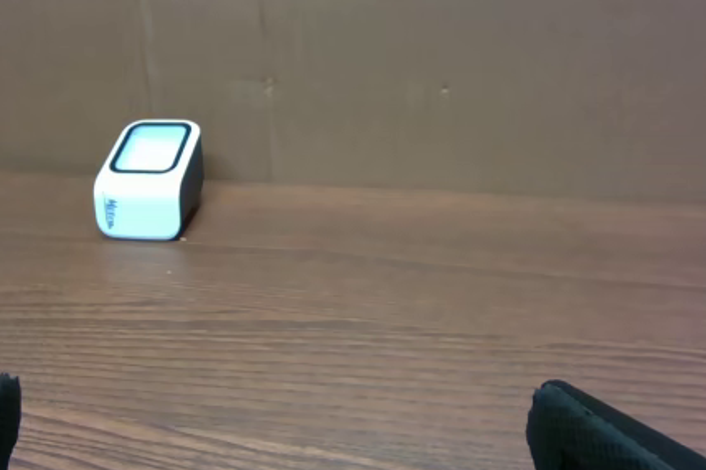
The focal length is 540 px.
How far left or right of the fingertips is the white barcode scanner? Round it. left 0.12 m
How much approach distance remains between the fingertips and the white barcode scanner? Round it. 0.40 m
